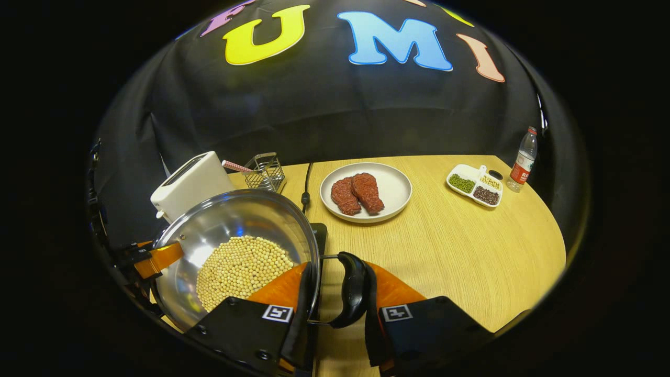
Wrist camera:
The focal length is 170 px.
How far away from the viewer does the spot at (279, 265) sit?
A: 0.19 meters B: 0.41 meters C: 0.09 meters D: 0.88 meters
A
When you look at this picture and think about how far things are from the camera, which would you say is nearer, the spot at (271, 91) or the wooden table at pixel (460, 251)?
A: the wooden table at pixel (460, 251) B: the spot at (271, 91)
A
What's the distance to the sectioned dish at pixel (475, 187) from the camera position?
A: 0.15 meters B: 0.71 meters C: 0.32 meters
C
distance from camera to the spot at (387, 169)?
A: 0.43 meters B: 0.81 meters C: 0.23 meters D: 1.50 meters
A
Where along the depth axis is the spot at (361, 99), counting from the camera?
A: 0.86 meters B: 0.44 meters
B
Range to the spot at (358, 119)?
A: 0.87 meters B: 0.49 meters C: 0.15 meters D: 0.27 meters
B
